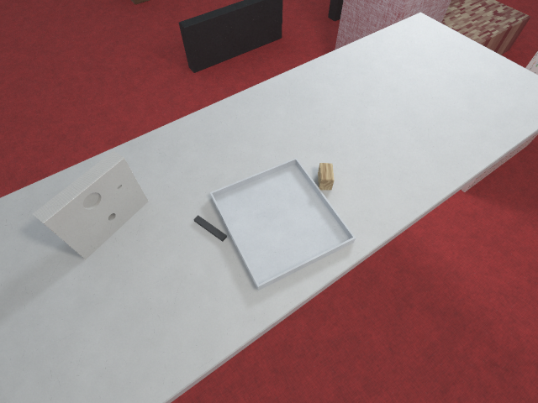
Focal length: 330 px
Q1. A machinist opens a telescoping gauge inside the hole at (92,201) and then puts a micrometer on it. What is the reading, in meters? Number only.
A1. 0.033

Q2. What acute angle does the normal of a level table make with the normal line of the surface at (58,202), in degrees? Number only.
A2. 0

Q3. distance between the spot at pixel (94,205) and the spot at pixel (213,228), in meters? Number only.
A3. 0.210

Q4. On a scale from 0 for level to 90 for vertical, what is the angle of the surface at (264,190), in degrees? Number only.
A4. 0

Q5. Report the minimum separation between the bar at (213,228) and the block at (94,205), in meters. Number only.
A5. 0.111

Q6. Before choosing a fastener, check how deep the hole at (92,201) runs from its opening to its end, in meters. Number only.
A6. 0.006

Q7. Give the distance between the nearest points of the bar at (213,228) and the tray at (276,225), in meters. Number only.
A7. 0.007

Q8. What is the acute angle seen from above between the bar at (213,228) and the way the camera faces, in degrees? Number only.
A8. 53

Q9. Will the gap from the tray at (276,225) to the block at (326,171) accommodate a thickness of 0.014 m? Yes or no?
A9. no

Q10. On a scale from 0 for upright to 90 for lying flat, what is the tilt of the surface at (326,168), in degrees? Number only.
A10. 90

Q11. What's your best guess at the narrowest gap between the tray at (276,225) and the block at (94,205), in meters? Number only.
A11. 0.129

